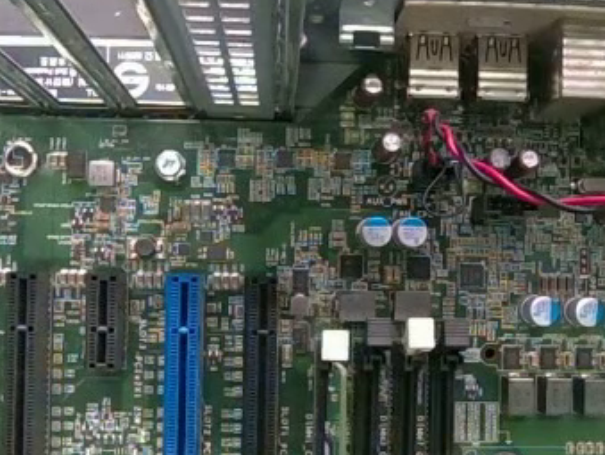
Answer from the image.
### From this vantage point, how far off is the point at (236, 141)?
~7.6 inches

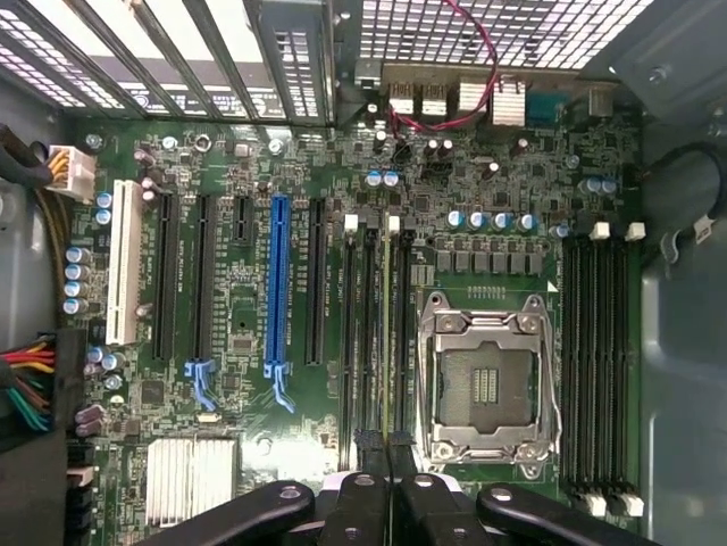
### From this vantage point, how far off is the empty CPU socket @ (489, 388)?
~9.7 inches

